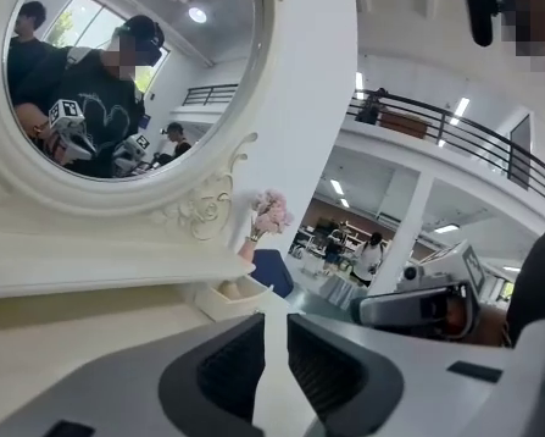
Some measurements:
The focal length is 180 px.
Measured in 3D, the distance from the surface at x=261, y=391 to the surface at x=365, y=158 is 347.2 cm.
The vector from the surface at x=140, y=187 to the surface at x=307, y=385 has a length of 34.6 cm.
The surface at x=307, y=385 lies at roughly 7.4 cm from the camera.
